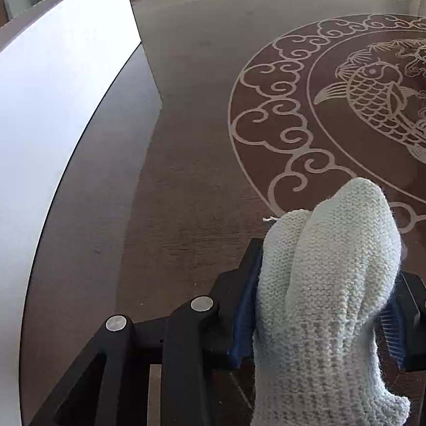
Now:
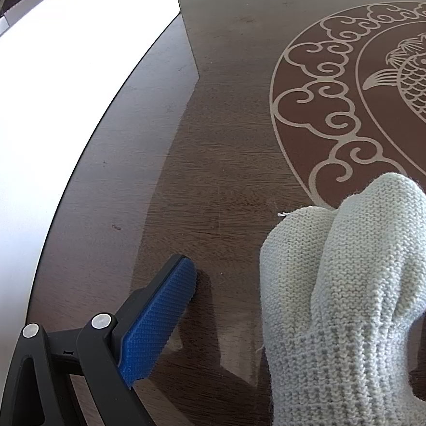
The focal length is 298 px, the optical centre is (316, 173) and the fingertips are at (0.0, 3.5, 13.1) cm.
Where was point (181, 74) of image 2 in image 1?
[146, 101]
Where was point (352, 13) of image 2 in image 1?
[302, 31]
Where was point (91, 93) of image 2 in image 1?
[63, 126]
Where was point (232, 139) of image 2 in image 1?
[197, 160]
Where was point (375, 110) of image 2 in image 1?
[326, 122]
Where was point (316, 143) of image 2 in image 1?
[272, 158]
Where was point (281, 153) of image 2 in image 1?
[241, 170]
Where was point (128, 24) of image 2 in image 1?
[93, 58]
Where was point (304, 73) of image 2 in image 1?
[258, 93]
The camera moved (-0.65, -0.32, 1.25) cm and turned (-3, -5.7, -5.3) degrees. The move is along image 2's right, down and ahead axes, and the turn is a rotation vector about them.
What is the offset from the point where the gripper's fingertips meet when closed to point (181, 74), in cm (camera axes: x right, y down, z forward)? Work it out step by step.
In image 1: (146, 101)
Lens distortion: too large to triangulate
Depth ≈ 20.0 cm
Right of the camera ≈ -10.1 cm
Down from the camera ≈ -7.5 cm
From the fingertips = (right, down, depth) - fingertips = (-10.1, -7.5, 20.0) - (0.0, 3.5, 13.1) = (-10.1, -11.0, 6.9) cm
Between the fingers? no
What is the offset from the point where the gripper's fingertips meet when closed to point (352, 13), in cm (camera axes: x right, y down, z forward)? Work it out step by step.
In image 1: (302, 31)
Lens distortion: too large to triangulate
Depth ≈ 25.5 cm
Right of the camera ≈ 3.5 cm
Down from the camera ≈ -15.4 cm
From the fingertips = (right, down, depth) - fingertips = (3.5, -15.4, 25.5) - (0.0, 3.5, 13.1) = (3.5, -18.9, 12.4) cm
Between the fingers? no
